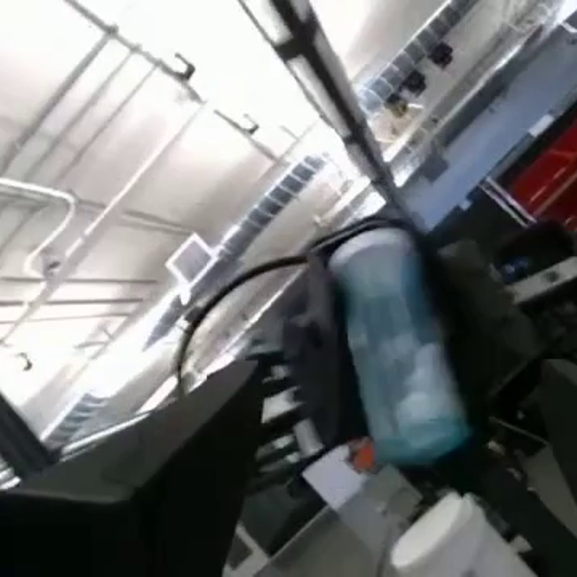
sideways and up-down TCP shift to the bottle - 0 cm to the left; 1 cm up.
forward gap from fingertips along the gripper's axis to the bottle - 5 cm.
